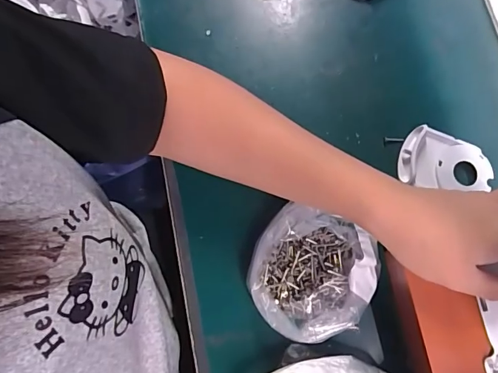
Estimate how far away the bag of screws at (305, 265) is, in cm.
33.0
